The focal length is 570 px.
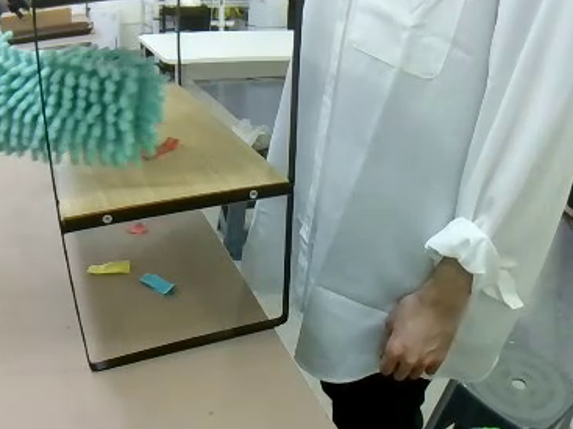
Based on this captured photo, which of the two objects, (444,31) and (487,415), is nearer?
(444,31)

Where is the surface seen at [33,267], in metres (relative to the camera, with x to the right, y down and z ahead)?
(-0.319, 0.060, 0.660)

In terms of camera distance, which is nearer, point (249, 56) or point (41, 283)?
point (41, 283)

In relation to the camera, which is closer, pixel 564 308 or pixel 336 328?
pixel 336 328

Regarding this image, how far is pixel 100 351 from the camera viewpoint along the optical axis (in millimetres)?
525

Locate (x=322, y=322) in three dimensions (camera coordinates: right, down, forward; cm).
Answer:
(4.6, 13.7, 70.9)

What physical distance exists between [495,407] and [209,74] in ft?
4.503

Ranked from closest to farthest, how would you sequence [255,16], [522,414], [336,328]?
[336,328]
[522,414]
[255,16]

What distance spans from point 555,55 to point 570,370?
161.1cm

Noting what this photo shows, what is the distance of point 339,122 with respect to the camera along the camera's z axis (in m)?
0.638

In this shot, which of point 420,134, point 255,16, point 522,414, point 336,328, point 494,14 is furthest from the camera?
point 255,16

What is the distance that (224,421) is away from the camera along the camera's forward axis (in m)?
0.455

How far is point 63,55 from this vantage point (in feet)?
1.478

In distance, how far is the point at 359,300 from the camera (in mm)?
691

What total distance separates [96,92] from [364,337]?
44.7cm

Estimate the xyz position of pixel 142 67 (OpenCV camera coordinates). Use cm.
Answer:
(-12.0, -12.5, 45.5)

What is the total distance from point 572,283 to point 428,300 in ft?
6.401

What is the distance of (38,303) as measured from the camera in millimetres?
590

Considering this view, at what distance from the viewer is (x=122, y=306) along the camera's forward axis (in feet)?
1.952

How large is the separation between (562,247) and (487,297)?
7.200 feet

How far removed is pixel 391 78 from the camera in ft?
1.890

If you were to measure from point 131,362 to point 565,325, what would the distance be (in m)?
1.912

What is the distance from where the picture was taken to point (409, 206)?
628mm
